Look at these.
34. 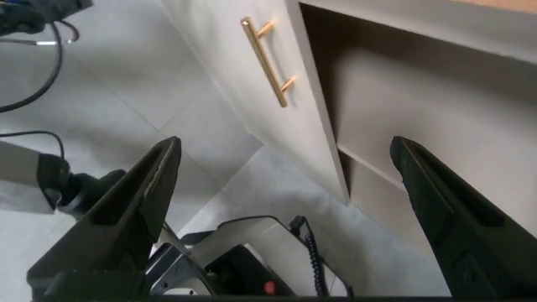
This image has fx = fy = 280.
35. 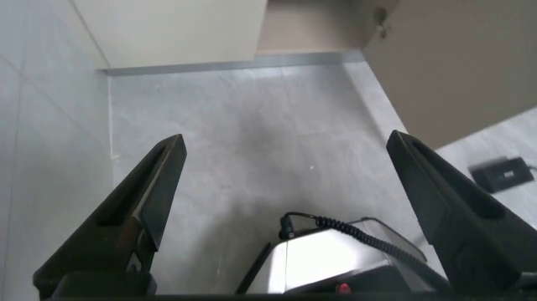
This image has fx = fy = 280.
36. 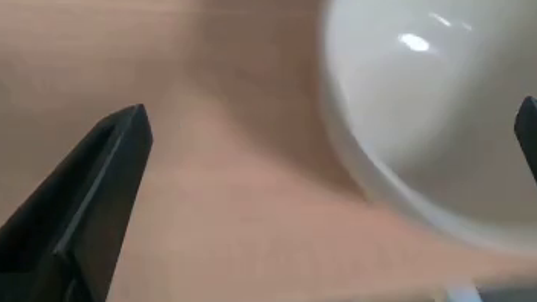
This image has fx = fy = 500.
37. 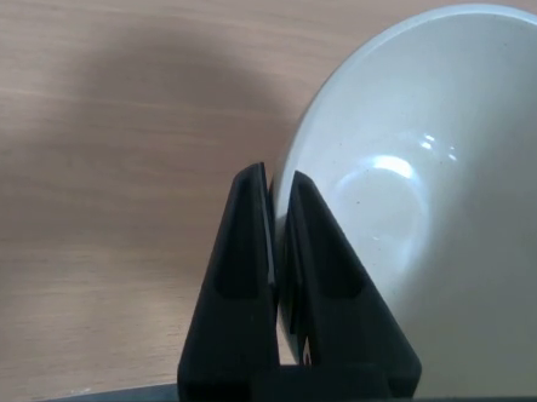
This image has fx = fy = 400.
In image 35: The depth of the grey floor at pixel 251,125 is 88.5cm.
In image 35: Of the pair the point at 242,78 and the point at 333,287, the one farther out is the point at 242,78.
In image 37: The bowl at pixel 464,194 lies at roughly 17.9cm from the camera.
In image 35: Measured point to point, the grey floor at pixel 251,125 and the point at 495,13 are 63.9cm apart.
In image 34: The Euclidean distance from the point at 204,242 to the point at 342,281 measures 45.1cm.
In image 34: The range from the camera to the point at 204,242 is 91.8cm.
